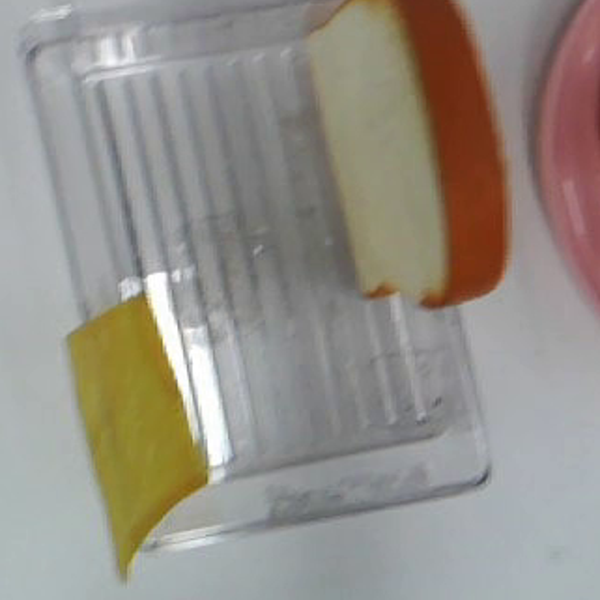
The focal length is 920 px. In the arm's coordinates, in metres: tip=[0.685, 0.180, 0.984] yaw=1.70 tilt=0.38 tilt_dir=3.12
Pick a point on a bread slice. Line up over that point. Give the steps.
Bread slice: pixel (397, 71)
Where the gripper would land: (270, 272)
Error right in the picture ≈ 0.031 m
Error up in the picture ≈ 0.065 m
Picture right, in the arm's axes = (cos(yaw), sin(yaw)) = (cos(1.70), sin(1.70)) = (-0.129, 0.992)
Picture up, in the arm's axes = (-sin(yaw), cos(yaw)) = (-0.992, -0.129)
Move = error right * picture right + error up * picture up = 0.031 * (-0.129, 0.992) + 0.065 * (-0.992, -0.129) = (-0.068, 0.022) m
Goal = tip + move = (0.685, 0.180) + (-0.068, 0.022) = (0.617, 0.202) m
Distance to move = sqrt((-0.068)^2 + 0.022^2) = 0.071 m
Lined up to begin with (within 0.02 m)? 0.071 >= 0.02, so no
